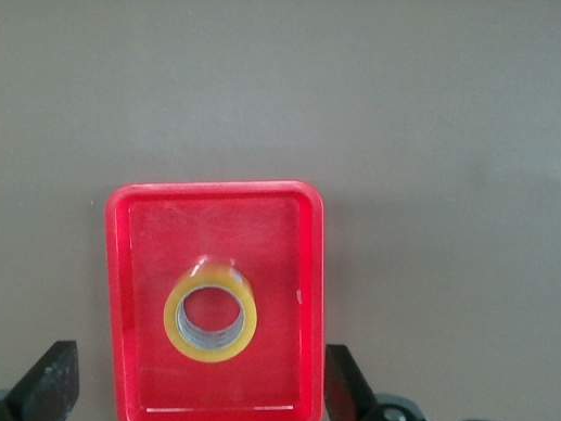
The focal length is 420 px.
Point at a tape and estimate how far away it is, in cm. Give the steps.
Location: (202, 345)
Endpoints: (210, 264), (210, 361)
Size in pixels = 361 - 264 = 97 px
Physical size ≈ 11.7 cm
Distance from the camera = focal length * physical size / size in pixels = 420 * 11.7 / 97 = 50.7 cm
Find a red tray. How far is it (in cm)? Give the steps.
Location: (263, 394)
Endpoints: (111, 312), (323, 308)
Size in pixels = sqrt((323 - 111)^2 + (312 - 308)^2) = 212 px
Physical size ≈ 26.5 cm
Distance from the camera = focal length * physical size / size in pixels = 420 * 26.5 / 212 = 52.5 cm
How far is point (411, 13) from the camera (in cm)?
51.1
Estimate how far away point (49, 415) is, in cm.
12.8
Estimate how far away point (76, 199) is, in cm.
53.7
